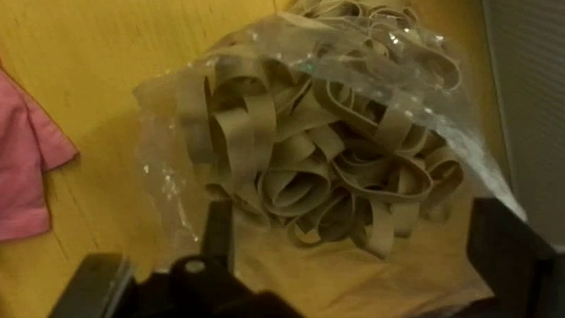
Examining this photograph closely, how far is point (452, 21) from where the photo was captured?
38.0 centimetres

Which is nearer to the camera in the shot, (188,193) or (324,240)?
(188,193)

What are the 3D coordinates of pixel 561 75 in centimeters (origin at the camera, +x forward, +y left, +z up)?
(30.2, -15.9, 4.7)

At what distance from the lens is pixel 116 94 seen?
1.283 ft

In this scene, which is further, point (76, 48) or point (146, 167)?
point (76, 48)

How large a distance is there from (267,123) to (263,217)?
0.215ft

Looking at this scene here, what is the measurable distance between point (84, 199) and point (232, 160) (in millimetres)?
237

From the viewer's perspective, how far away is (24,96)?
0.382 m

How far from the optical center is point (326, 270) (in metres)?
0.275

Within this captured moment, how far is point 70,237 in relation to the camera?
440 mm

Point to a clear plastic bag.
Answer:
(321, 150)

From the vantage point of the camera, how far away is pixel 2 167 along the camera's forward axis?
0.382m

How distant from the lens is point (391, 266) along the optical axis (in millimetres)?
265

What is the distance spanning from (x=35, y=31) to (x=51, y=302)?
0.249m

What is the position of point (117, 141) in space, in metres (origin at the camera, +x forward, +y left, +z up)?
(0.406, 0.131, 0.014)

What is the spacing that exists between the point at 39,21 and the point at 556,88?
0.345 m

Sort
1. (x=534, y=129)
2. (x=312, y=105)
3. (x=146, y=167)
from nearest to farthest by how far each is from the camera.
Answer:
(x=146, y=167) < (x=312, y=105) < (x=534, y=129)

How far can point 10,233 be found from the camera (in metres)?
0.416
